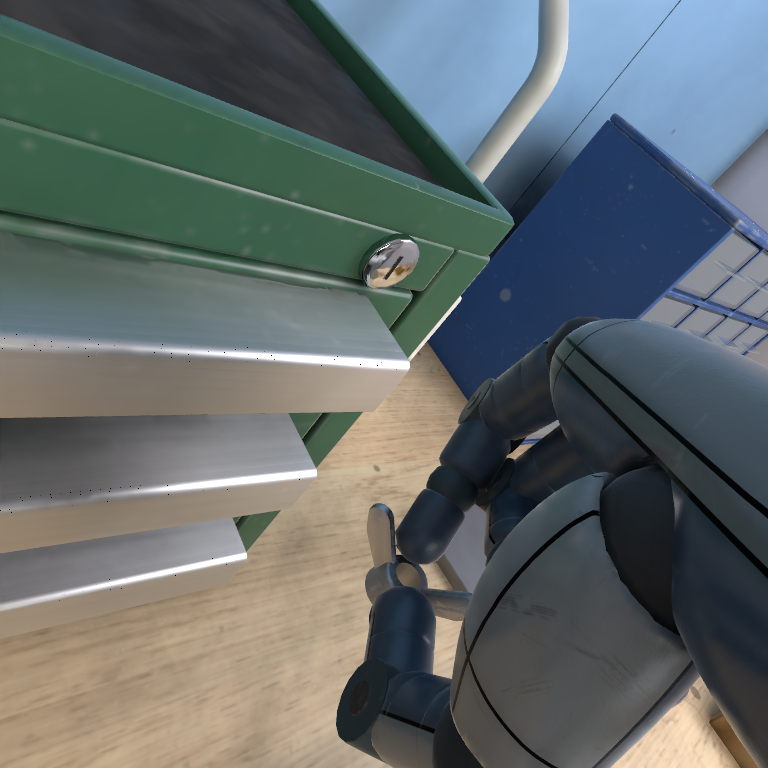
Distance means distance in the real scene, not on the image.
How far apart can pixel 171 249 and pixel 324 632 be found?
0.282 metres

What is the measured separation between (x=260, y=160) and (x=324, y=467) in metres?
0.343

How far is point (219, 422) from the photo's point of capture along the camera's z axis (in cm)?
21.9

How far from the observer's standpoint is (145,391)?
0.478 feet

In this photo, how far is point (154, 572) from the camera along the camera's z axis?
0.233 metres

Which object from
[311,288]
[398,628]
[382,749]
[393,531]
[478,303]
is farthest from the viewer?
[478,303]

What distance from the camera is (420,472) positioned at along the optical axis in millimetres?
539

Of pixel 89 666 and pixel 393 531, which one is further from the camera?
pixel 89 666

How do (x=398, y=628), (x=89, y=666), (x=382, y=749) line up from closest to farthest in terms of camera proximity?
(x=382, y=749) → (x=398, y=628) → (x=89, y=666)

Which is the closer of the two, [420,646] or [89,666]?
[420,646]

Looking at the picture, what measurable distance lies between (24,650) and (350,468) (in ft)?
0.843

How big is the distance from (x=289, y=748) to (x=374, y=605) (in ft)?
0.723

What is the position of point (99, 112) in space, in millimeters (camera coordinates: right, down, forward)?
(-58, -56, 126)

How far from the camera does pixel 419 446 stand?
56.5 centimetres

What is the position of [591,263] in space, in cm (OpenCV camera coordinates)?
(19.5, -11.3, 57.8)

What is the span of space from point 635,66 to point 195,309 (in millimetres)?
661

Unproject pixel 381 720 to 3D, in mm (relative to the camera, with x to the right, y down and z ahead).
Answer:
(0, 63, 116)

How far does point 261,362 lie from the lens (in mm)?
159

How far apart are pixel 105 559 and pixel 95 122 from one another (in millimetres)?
160

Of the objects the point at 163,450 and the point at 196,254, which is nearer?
the point at 196,254

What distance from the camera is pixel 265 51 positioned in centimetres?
23.1

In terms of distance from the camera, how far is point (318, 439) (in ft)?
0.927

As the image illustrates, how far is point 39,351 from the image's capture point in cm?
12.2
